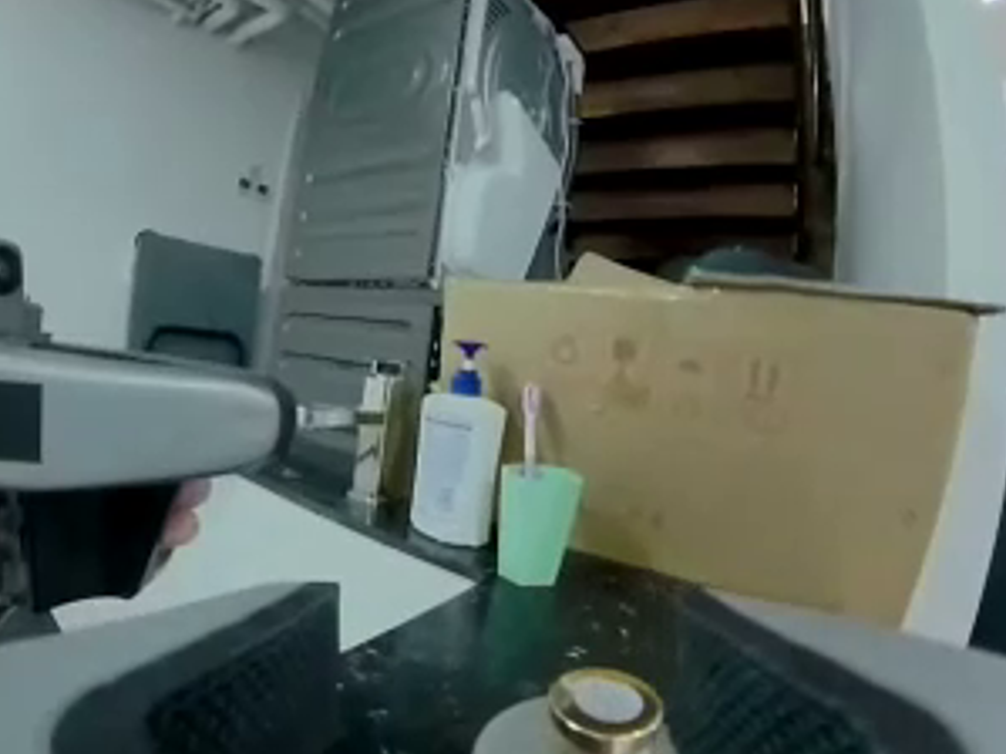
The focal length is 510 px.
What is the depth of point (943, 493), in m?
0.33
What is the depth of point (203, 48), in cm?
221.5
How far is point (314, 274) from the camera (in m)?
1.15
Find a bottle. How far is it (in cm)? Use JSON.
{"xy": [462, 425], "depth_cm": 48.7}
